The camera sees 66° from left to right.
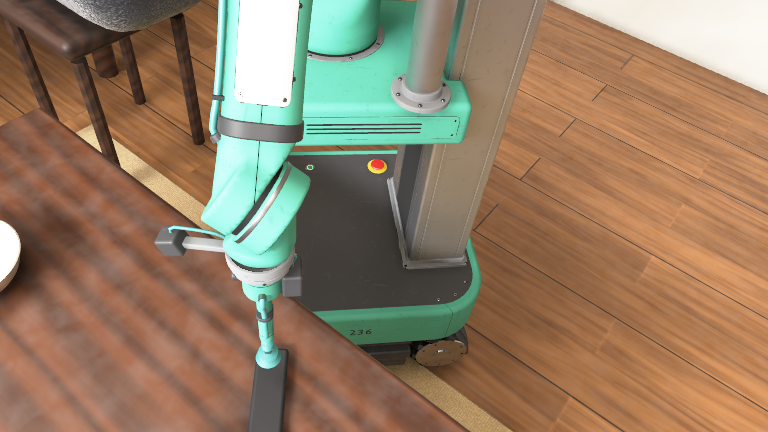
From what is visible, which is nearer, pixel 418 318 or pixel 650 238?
pixel 418 318

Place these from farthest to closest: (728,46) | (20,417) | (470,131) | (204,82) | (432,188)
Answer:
(728,46)
(204,82)
(432,188)
(470,131)
(20,417)

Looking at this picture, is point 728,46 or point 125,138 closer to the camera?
point 125,138

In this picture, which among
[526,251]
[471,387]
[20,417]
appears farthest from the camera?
[526,251]

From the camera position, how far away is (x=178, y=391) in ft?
2.599

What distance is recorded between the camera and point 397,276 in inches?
49.35

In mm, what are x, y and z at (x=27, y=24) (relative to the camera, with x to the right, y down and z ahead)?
(-797, -428, 1327)

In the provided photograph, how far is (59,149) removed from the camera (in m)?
1.063

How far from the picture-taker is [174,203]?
1.646 metres

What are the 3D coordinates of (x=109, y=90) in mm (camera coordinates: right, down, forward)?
(-905, -414, 1955)

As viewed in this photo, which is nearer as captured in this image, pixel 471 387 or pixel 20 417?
pixel 20 417

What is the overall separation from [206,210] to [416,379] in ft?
3.148

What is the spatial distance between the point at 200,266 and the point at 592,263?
1150 millimetres

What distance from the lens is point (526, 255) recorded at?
5.471 feet

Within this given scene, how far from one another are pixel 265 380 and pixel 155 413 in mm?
144

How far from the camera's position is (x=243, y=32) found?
1.567 ft

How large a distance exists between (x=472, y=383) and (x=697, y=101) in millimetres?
1547

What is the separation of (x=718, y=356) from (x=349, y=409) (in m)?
1.150

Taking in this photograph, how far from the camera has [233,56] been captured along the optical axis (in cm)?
48.7

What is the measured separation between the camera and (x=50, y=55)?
204.5cm

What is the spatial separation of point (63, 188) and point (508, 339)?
104.0 centimetres

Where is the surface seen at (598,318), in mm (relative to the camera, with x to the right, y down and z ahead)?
(561, 268, 1551)

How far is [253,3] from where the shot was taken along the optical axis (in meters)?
0.471
